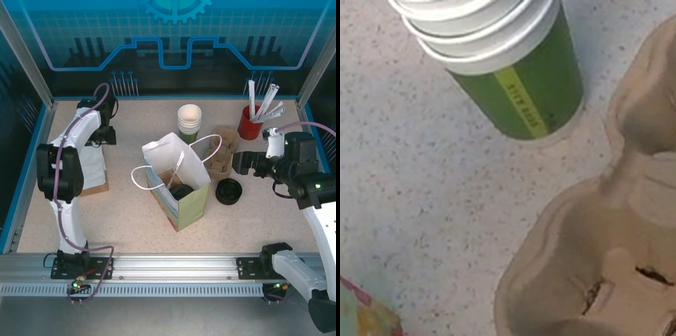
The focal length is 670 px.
[request] The point at (413, 323) or the moulded brown pulp cup carrier at (671, 247), which one's closer?
[reply] The moulded brown pulp cup carrier at (671, 247), by the look of it.
[request] If I drew a straight line from the moulded brown pulp cup carrier at (671, 247) to the point at (591, 132), how long would it be?
[reply] Roughly 6.2 in in a straight line.
[request] depth from camera for the point at (544, 191)
[reply] It's roughly 17.7 in from the lens.
[request] Need the camera-distance difference: the point at (433, 88) minus the point at (591, 132).
[reply] It's 3.0 in farther away.
[request] The point at (527, 6) is less than 9.8 in from camera, true? Reply YES or NO.
[reply] NO
[request] Please give distance of the point at (431, 210) from the point at (654, 206).
[reply] They're about 8.1 in apart.
[request] Could you estimate how far the point at (654, 206) is from the camera?
[reply] It's 12.2 in away.
